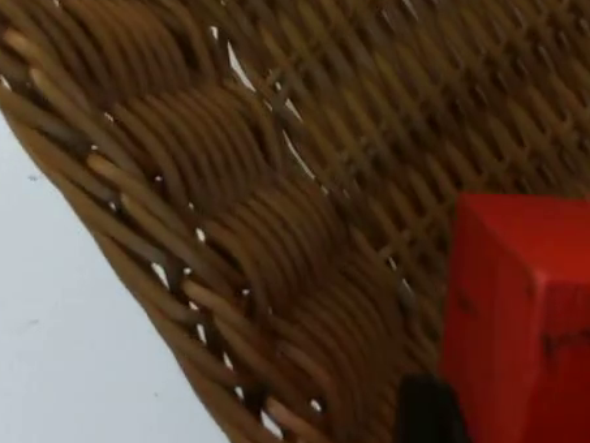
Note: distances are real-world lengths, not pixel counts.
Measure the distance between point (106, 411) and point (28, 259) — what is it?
0.185 feet

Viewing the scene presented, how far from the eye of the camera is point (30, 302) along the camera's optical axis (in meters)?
0.27

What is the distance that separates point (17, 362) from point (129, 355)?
38 millimetres

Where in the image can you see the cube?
[588,364]

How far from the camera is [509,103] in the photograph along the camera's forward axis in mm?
184

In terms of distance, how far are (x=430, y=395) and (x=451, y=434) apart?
11 mm

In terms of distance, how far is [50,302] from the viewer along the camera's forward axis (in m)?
0.27

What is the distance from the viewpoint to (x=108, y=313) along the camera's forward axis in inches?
10.32

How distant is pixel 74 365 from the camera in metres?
0.26

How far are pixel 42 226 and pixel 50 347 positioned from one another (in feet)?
0.13

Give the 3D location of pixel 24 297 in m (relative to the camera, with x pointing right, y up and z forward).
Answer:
(-0.090, -0.025, 0.267)

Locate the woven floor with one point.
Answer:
[443,51]

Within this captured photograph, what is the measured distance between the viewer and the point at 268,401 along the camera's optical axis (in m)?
0.12

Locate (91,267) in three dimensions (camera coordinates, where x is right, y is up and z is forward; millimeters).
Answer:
(-67, -15, 264)

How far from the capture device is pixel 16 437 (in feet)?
0.87

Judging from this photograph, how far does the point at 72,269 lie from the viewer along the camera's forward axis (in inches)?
10.45
